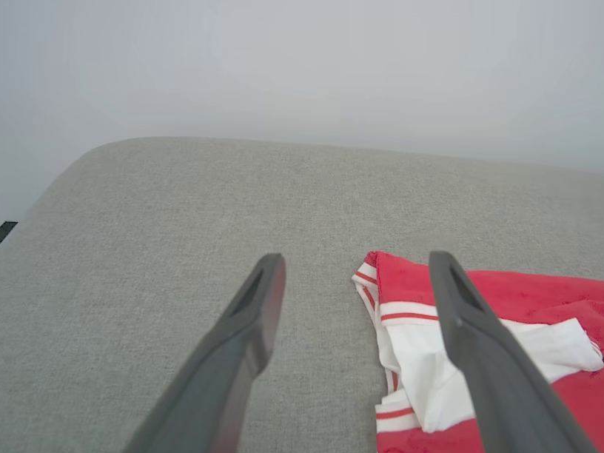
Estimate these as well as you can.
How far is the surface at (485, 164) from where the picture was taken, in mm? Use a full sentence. The depth of the surface at (485, 164) is 458 mm.
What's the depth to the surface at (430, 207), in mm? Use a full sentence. Looking through the camera, the surface at (430, 207) is about 382 mm away.
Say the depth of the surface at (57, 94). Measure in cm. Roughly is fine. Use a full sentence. From the lens, the surface at (57, 94) is about 65 cm away.
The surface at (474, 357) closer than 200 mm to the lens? Yes.
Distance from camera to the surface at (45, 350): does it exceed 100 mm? Yes.
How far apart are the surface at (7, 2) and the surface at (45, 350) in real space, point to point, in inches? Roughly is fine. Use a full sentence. A straight line from the surface at (7, 2) to the surface at (45, 350) would be 21 in long.
